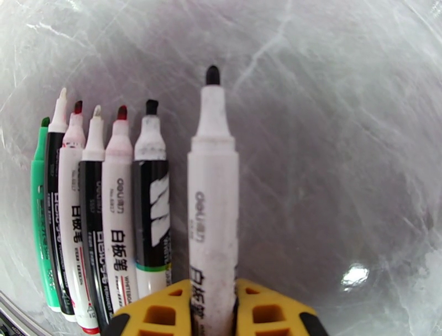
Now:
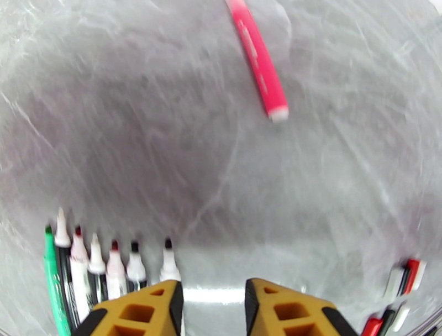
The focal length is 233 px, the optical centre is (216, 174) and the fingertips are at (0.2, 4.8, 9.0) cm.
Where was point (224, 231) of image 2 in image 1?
[292, 80]
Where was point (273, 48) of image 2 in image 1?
out of view
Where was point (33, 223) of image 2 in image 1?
[34, 128]
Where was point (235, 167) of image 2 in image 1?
[295, 7]
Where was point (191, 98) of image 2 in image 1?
out of view
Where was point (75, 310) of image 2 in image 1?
[59, 238]
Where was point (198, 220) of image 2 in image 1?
[253, 65]
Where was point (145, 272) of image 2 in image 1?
[164, 148]
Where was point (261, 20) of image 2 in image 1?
out of view
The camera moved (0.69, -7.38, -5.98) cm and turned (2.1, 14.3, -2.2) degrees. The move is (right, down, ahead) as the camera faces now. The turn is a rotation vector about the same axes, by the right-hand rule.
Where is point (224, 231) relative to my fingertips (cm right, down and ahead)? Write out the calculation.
Same point in image 1: (292, 80)
Lens distortion: small
Corrected for the turn = (292, 80) rotated by (-2.1, -14.3, 2.2) degrees = (234, 96)
Shift in y = 96 − 231 = -135 px
Pixels from centre = 96 − 174 = -78 px
Depth = (focal length × move down − pixels from centre × move ahead) ÷ shift = (233 × (-7.38) − (-78) × (-5.98)) ÷ (-135) = (-1719.54 − 466.44) ÷ (-135) = -2185.98 ÷ (-135) = 16.2 cm
Right of the camera = (x − centre x) × depth ÷ focal length = (224 − 216) × 16.2 ÷ 233 = 0.6 cm
Down from the camera = (y − centre y) × depth ÷ focal length = (231 − 174) × 16.2 ÷ 233 = 4.0 cm
Offset = (right, down, depth) − fingertips = (0.6, 4.0, 16.2) − (0.2, 4.8, 9.0) = (0.4, -0.8, 7.2) cm
Between the fingers? no
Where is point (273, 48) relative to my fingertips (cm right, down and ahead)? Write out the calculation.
Same point in image 1: out of view, so can't triangulate
Estimated depth ≈ 16.2 cm
Right of the camera ≈ 4.7 cm
Down from the camera ≈ -10.2 cm
Offset = (right, down, depth) − fingertips = (4.7, -10.2, 16.2) − (0.2, 4.8, 9.0) = (4.5, -15.0, 7.2) cm
Between the fingers? no
